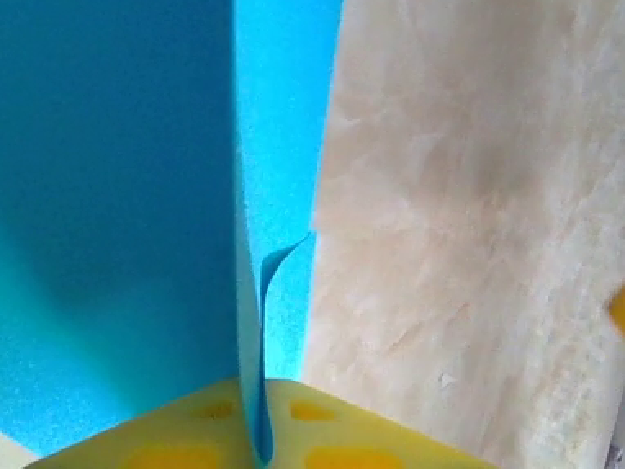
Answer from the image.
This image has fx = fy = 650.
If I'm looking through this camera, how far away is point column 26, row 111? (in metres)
Close to 0.079 metres.
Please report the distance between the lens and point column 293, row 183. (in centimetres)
13.3 centimetres or so.
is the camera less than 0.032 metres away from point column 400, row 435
no
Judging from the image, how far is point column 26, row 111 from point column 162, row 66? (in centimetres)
Close to 2.0 centimetres.
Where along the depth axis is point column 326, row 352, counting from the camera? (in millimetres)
176 millimetres or so.
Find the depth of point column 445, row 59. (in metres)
Maybe 0.188 metres.
